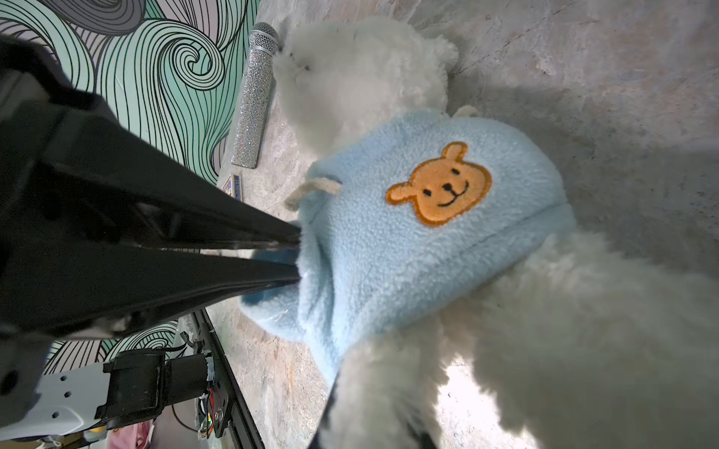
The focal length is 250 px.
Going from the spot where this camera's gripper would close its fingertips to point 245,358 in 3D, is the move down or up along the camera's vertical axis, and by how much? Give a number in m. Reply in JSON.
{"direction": "down", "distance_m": 0.143}

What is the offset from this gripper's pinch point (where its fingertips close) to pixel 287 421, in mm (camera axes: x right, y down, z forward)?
(-92, 161, 189)

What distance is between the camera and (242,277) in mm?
88

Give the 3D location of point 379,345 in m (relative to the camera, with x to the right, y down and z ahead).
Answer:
(0.003, 0.035, 0.076)

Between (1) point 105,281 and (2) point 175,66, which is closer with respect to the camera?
(1) point 105,281

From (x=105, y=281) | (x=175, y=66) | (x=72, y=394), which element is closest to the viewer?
(x=105, y=281)

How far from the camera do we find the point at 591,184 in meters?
0.133

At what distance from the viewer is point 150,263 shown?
73 millimetres

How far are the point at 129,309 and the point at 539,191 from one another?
129 mm

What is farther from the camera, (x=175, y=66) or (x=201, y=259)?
(x=175, y=66)

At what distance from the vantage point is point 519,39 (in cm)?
17.0

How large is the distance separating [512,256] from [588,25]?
6.07 inches

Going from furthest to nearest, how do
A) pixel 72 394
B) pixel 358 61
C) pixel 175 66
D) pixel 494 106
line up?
pixel 175 66
pixel 72 394
pixel 494 106
pixel 358 61

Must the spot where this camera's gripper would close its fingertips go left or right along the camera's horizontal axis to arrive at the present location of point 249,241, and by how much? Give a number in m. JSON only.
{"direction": "left", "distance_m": 0.049}

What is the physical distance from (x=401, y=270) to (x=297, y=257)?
0.049 m

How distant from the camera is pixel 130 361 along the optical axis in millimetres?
359

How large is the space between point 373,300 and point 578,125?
0.147 m

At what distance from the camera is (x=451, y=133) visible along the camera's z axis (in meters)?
0.108

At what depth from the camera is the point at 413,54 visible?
0.154 metres

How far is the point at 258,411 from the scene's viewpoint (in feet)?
1.081

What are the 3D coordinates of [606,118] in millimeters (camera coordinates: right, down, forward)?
(124, -50, 133)

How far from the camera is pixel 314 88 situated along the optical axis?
0.157 metres

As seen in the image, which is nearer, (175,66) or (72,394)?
(72,394)

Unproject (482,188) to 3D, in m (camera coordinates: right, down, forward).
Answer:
(0.040, -0.011, 0.091)

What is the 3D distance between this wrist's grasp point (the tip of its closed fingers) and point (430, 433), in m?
0.037

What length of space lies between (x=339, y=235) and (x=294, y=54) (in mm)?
119

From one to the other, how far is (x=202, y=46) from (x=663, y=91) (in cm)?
75.3
